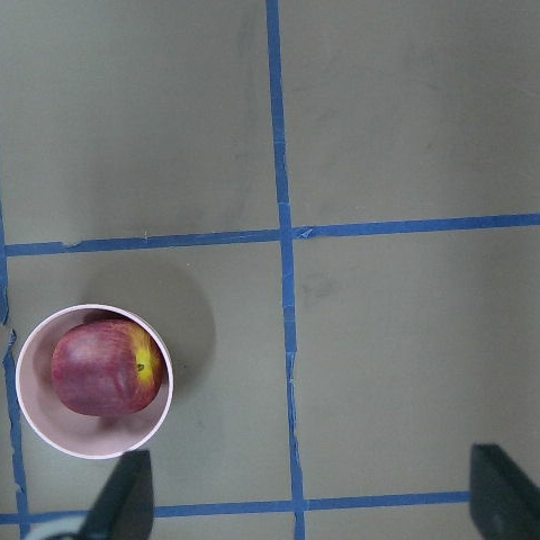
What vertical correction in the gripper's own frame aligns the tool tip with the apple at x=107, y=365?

The up/down offset of the apple at x=107, y=365 from the tool axis, in the gripper's own frame, is 1.2 in down.

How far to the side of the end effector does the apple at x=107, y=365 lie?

The side offset from the fingertips to the apple at x=107, y=365 works out to 5.1 in left.

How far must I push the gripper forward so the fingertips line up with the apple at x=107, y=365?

The fingertips would draw even with the apple at x=107, y=365 after a forward move of 8.2 in.

